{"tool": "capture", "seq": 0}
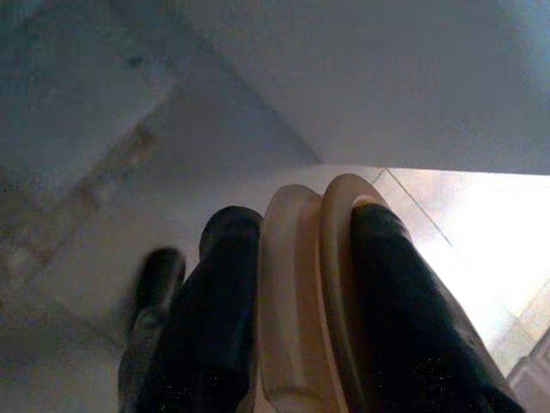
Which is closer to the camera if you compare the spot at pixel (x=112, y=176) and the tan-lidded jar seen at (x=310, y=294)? the tan-lidded jar seen at (x=310, y=294)
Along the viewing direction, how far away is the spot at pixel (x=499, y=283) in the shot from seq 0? 0.859 meters
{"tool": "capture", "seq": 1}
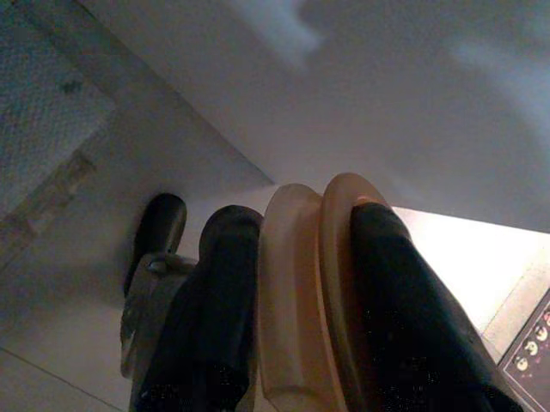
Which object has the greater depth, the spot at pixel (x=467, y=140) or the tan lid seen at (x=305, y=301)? the spot at pixel (x=467, y=140)
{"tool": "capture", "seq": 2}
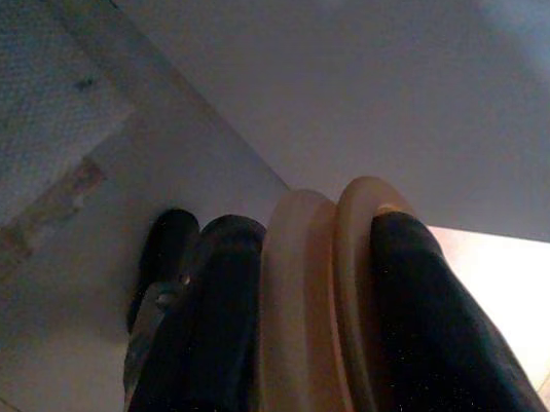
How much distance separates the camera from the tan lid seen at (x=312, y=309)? 0.069 meters
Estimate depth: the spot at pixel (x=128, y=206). 0.597 meters
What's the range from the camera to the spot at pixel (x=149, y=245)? 0.613 meters
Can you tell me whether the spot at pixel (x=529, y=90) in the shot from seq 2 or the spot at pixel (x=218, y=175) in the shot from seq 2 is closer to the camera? the spot at pixel (x=529, y=90) in the shot from seq 2
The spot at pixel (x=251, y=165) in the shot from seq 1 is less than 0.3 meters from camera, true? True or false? false
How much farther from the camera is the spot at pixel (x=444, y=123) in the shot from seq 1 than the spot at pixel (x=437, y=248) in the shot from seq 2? 0.103 meters
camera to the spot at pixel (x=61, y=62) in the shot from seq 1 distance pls 0.514 meters
